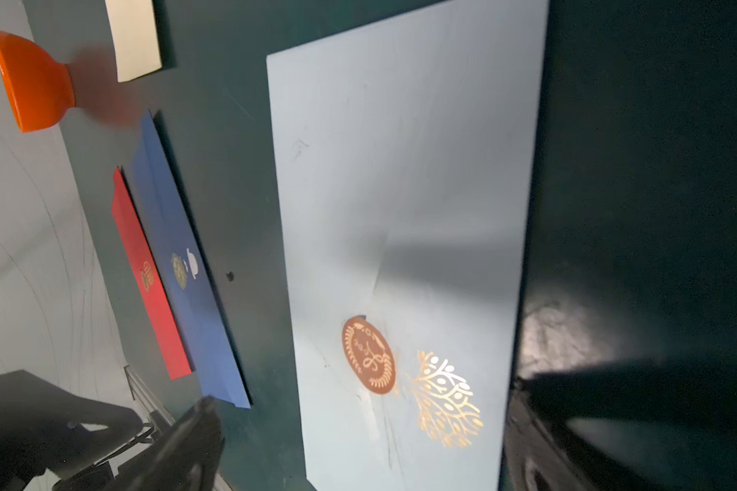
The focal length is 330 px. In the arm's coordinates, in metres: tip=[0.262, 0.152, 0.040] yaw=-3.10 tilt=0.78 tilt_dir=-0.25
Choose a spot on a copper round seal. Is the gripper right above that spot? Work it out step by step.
Copper round seal: pixel (369, 355)
Where the gripper would land: (418, 365)
Error right in the image ~ -0.023 m
Error up in the image ~ -0.008 m (as if seen from straight overhead; perspective puts the point's pixel above the landing spot)
Image right, in the arm's axes = (cos(yaw), sin(yaw)) = (cos(-3.10), sin(-3.10)) = (-0.999, -0.042)
Image up, in the arm's axes = (-sin(yaw), cos(yaw)) = (0.042, -0.999)
Move = error right * image right + error up * image up = -0.023 * (-0.999, -0.042) + (-0.008) * (0.042, -0.999) = (0.023, 0.009) m
Goal = tip + move = (0.262, 0.152) + (0.023, 0.009) = (0.285, 0.161) m
Length of the move = sqrt(0.023**2 + 0.009**2) = 0.025 m
Lined up (within 0.02 m)? 0.025 >= 0.02, so no
